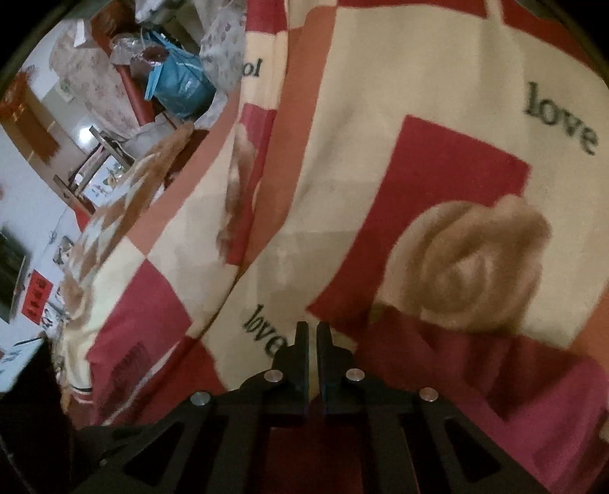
At what distance from the camera does the patchwork bedspread at (362,114) appear? Tell me briefly. About 135 millimetres.
Where in the image do you see the blue bag, and how far from the camera (in millimeters)? (183,87), 497 millimetres
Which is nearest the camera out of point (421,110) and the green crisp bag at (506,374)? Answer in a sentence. The camera can't see the green crisp bag from here.
